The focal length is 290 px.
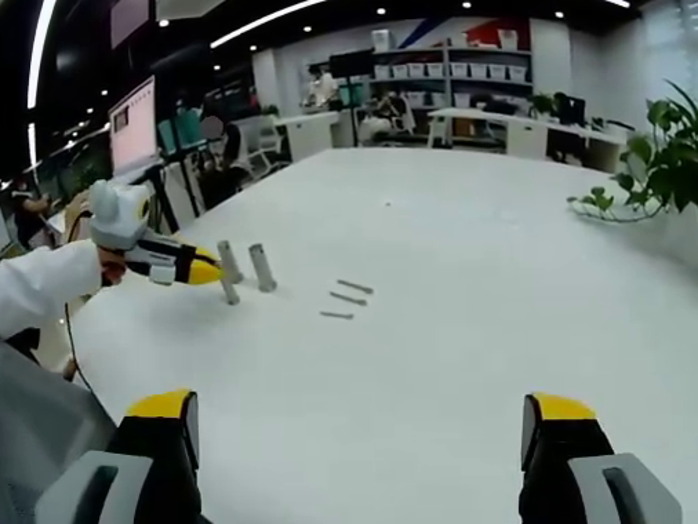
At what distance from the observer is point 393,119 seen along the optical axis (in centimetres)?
450.5

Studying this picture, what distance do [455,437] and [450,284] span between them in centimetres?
20.5

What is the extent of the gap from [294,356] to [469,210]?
0.440 m

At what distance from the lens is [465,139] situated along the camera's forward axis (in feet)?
14.541

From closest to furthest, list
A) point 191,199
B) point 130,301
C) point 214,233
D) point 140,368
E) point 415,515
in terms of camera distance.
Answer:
point 415,515, point 140,368, point 130,301, point 214,233, point 191,199

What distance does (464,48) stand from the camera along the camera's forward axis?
3944 millimetres

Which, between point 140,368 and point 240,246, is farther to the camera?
point 240,246

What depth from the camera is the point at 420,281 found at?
371mm

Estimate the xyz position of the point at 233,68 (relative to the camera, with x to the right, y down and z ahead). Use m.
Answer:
(-2.387, -4.067, 4.777)

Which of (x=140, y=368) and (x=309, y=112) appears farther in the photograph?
(x=309, y=112)

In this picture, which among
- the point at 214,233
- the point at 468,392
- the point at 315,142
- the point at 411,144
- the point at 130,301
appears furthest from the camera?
the point at 411,144

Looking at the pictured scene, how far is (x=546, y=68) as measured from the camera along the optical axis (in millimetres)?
3397

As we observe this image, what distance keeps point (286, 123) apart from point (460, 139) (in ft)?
9.678

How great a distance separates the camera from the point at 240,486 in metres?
0.170

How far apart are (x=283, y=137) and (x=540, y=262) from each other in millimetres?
3813

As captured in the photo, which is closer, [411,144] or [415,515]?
[415,515]

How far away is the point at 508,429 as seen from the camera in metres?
0.186

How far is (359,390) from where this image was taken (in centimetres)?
24.6

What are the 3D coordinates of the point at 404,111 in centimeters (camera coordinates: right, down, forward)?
(96.9, -262.1, 452.6)

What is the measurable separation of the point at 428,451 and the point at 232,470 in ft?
0.527

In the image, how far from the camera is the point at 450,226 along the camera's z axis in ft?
1.616

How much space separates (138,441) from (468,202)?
63.6 centimetres

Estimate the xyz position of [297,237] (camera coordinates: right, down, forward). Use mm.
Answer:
(-93, -44, 520)
